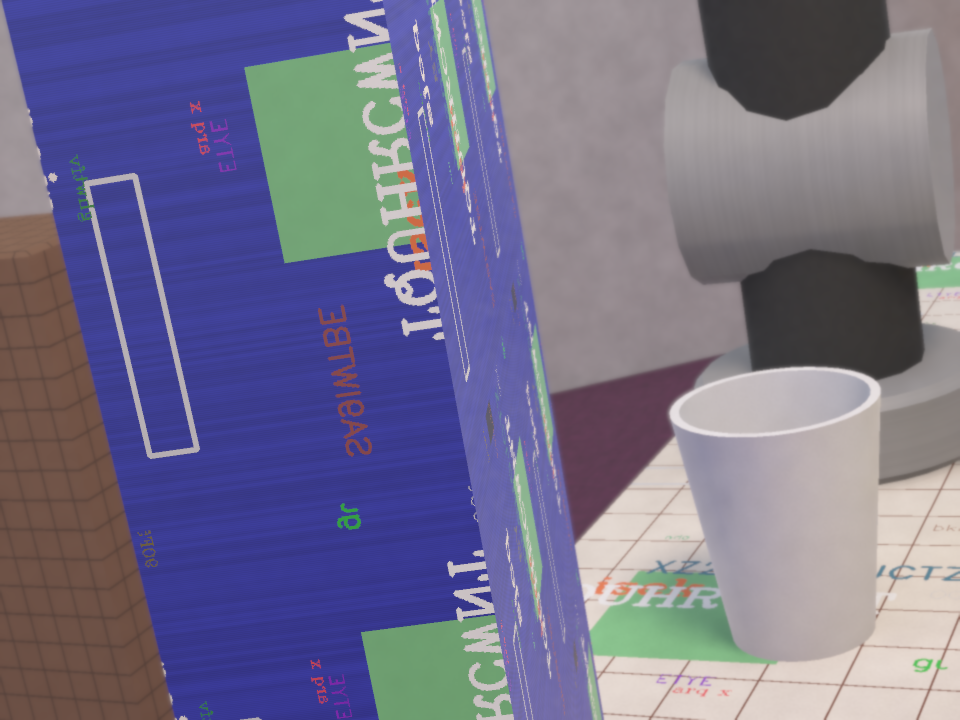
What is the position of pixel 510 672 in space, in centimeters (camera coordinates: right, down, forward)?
(0.5, 5.3, 28.7)

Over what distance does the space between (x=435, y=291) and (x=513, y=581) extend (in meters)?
0.072

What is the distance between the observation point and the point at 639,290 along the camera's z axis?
3.261 m

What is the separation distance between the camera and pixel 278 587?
0.916ft

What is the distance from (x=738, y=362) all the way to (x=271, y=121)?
0.501 metres

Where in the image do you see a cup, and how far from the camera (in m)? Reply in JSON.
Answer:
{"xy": [788, 505], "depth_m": 0.517}

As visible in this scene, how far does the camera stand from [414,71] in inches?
10.90

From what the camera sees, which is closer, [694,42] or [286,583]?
[286,583]

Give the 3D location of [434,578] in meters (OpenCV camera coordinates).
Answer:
(-0.007, 0.035, 0.277)

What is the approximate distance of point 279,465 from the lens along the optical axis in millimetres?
273

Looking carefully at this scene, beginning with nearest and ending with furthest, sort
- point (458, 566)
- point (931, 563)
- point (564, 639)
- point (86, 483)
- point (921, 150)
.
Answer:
point (458, 566)
point (564, 639)
point (931, 563)
point (921, 150)
point (86, 483)

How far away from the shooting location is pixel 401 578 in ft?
0.910

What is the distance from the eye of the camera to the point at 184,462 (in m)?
0.274

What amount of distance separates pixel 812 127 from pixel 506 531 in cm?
37.4

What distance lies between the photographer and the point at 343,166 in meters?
0.259

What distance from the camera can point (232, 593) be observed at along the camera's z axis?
280mm

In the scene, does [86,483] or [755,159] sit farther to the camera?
[86,483]

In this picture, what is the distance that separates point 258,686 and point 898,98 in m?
0.430
